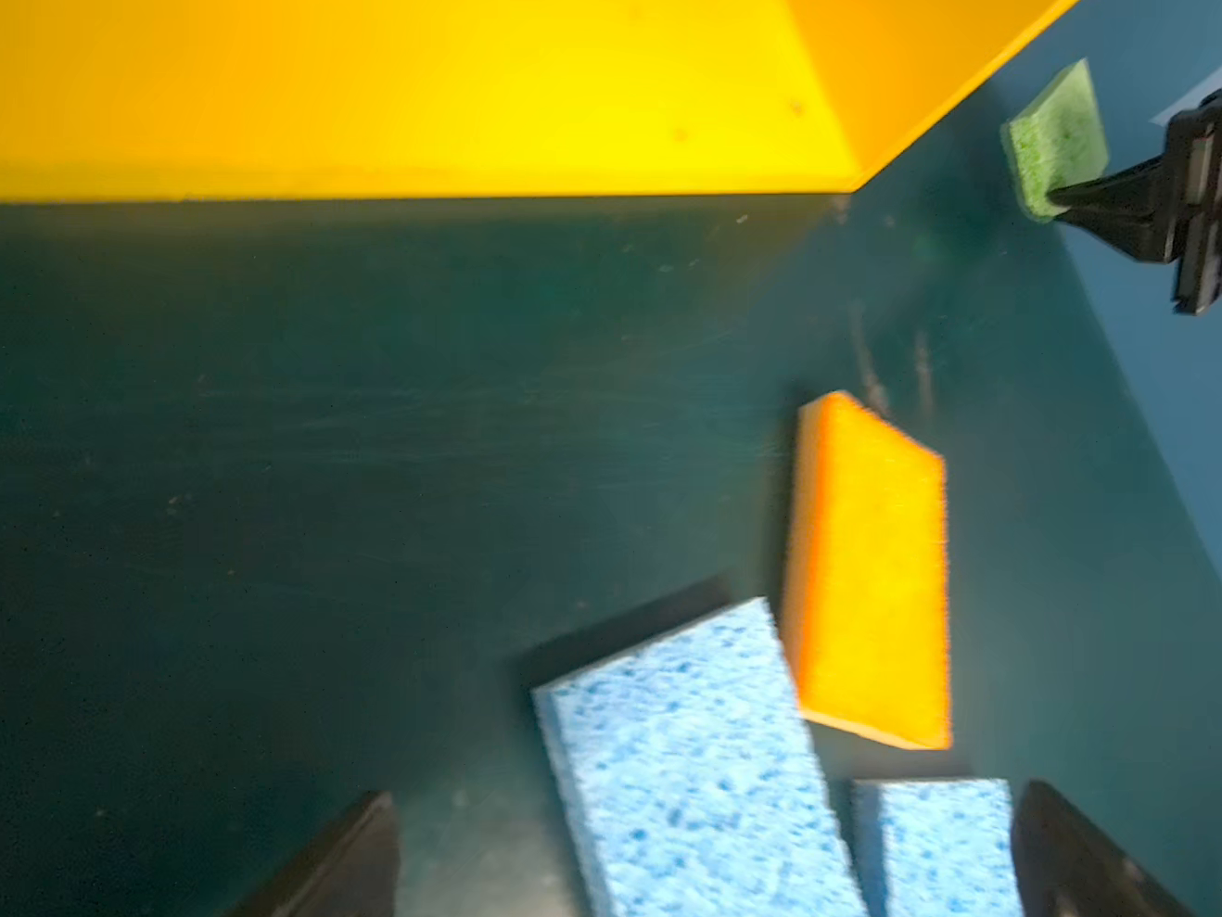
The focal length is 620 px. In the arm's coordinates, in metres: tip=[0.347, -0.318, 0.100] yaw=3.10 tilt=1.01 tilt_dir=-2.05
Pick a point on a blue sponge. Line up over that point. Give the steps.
Blue sponge: pixel (677, 738)
Spot straight below the gripper: (505, 785)
Offset right in the picture: about 0.042 m
Offset up in the picture: about 0.011 m
Picture right, in the arm's axes = (cos(yaw), sin(yaw)) = (cos(3.10), sin(3.10)) = (-0.999, 0.042)
Picture up, in the arm's axes = (-sin(yaw), cos(yaw)) = (-0.042, -0.999)
Move = offset right * picture right + offset up * picture up = 0.042 * (-0.999, 0.042) + 0.011 * (-0.042, -0.999) = (-0.042, -0.009) m
New position = tip + move = (0.347, -0.318) + (-0.042, -0.009) = (0.305, -0.327) m
Distance to move = sqrt((-0.042)^2 + (-0.009)^2) = 0.043 m
Lined up before moving (within 0.02 m)? 0.043 >= 0.02, so no
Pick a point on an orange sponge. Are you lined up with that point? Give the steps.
Orange sponge: pixel (862, 626)
Spot straight below the gripper: (505, 785)
Offset right in the picture: about 0.116 m
Offset up in the picture: about 0.044 m
Picture right, in the arm's axes = (cos(yaw), sin(yaw)) = (cos(3.10), sin(3.10)) = (-0.999, 0.042)
Picture up, in the arm's axes = (-sin(yaw), cos(yaw)) = (-0.042, -0.999)
Move = offset right * picture right + offset up * picture up = 0.116 * (-0.999, 0.042) + 0.044 * (-0.042, -0.999) = (-0.118, -0.039) m
New position = tip + move = (0.347, -0.318) + (-0.118, -0.039) = (0.229, -0.357) m
Distance to move = sqrt((-0.118)^2 + (-0.039)^2) = 0.124 m
Lined up (within 0.02 m)? 0.124 >= 0.02, so no
